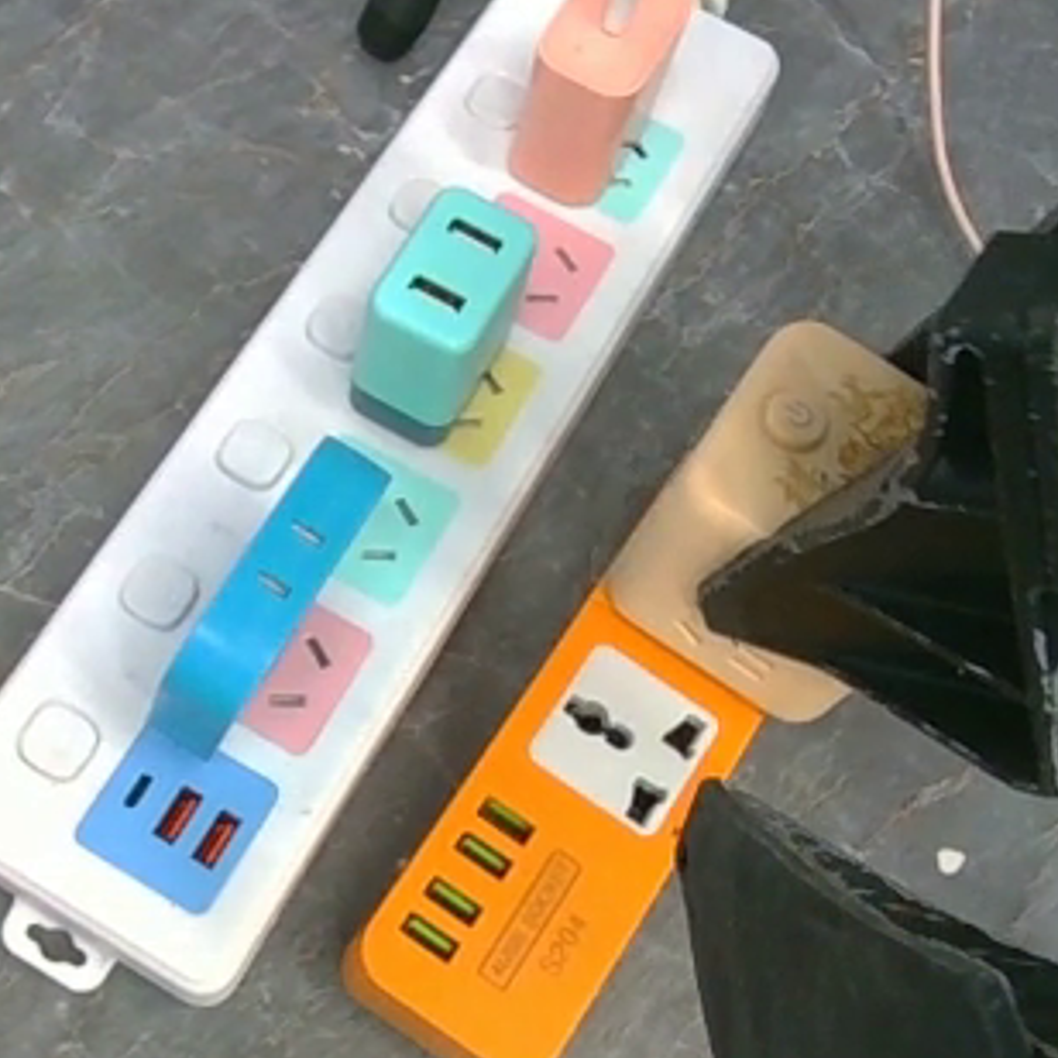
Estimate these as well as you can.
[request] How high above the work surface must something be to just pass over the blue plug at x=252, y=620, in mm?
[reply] It reaches 88 mm.
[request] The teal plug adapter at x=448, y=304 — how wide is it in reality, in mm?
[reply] Probably around 29 mm.
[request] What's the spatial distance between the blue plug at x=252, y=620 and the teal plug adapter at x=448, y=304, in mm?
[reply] 89 mm or so.
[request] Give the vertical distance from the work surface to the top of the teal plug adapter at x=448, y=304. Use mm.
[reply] It reaches 76 mm.
